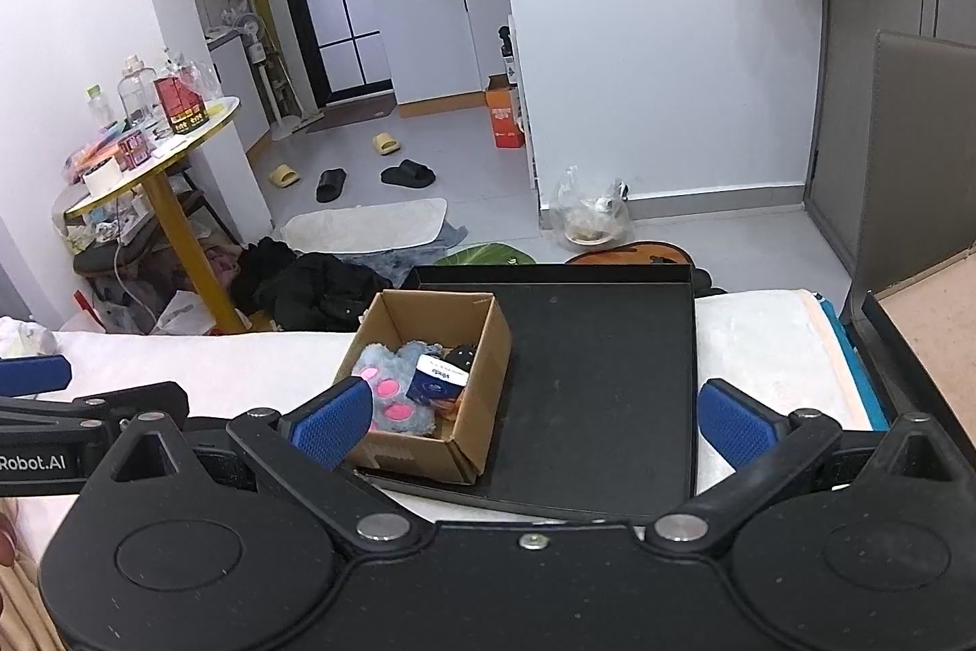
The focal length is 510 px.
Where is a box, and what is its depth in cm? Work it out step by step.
Pixel: (498, 107)
Edge pixels: (497, 74), (509, 147)
Size in the image = sqrt((509 - 497)^2 + (147 - 74)^2) = 74 px
Physical size: about 31.1 cm
Distance = focal length * physical size / size in the image = 510 * 31.1 / 74 = 214.3 cm
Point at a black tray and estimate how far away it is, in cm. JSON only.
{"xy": [596, 420], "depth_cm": 50.3}
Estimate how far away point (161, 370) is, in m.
0.64
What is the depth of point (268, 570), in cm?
4.3
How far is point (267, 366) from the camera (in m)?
0.63
